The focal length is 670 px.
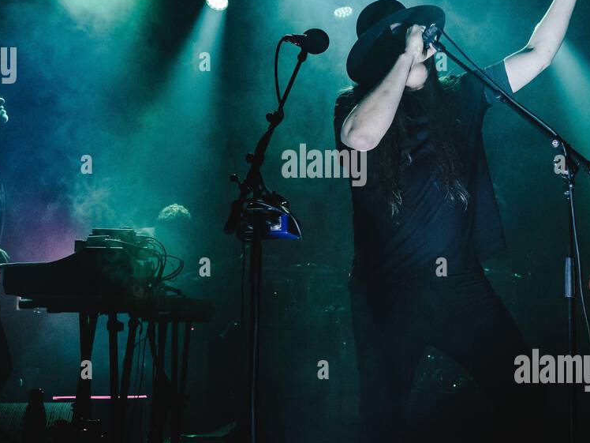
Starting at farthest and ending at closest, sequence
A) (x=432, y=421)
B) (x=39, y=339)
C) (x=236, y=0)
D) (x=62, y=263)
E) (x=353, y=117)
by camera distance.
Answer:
(x=236, y=0)
(x=39, y=339)
(x=432, y=421)
(x=62, y=263)
(x=353, y=117)

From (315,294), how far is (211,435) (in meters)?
1.64

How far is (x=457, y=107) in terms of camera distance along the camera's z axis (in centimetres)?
258

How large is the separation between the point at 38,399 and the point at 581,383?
14.9 feet

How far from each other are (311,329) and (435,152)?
375 cm

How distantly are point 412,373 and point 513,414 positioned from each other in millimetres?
357

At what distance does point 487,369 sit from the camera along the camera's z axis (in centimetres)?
223

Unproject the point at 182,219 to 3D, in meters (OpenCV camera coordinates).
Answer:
(-1.21, -0.02, 7.33)

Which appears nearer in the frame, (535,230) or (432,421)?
(432,421)

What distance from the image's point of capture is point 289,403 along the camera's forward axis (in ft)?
18.8

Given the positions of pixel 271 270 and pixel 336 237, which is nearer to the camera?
pixel 271 270

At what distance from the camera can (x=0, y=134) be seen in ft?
26.8

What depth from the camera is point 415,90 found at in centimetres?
258

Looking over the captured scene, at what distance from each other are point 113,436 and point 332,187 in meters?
6.18

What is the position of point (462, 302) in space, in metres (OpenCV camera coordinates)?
(0.57, 0.28, 2.28)

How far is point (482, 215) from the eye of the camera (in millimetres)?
2470

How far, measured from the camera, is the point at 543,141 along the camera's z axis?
365 inches

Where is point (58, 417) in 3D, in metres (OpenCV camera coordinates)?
(-1.60, 1.33, 4.69)

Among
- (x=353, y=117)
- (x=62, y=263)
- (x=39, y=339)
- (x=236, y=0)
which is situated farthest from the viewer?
(x=236, y=0)

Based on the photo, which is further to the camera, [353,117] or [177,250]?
[177,250]

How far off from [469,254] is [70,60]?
278 inches

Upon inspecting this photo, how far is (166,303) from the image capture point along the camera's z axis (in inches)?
155

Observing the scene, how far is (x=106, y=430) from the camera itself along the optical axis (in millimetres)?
5154
